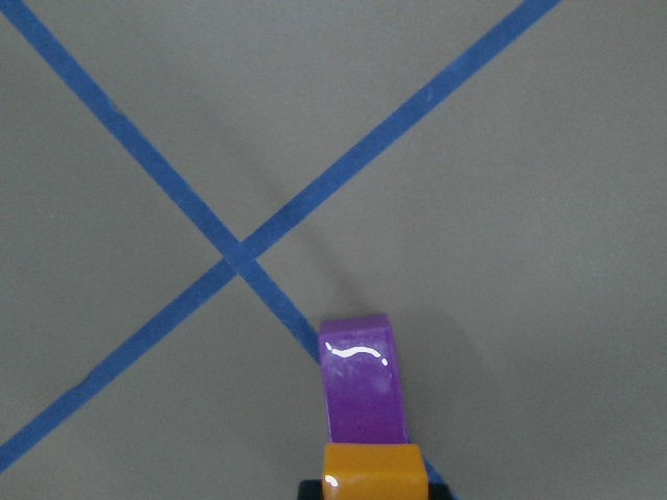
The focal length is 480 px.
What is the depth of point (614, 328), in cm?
21.6
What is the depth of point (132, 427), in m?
0.23
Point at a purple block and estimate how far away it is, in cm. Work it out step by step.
Pixel: (357, 353)
Opposite edges: (324, 387), (398, 378)
Size in the image = √((398 - 324)² + (387 - 378)²) = 75 px
True size ≈ 2.9 cm
Distance from the camera = focal length × true size / size in the image = 480 × 2.9 / 75 = 18.6 cm
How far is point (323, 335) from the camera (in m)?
0.19
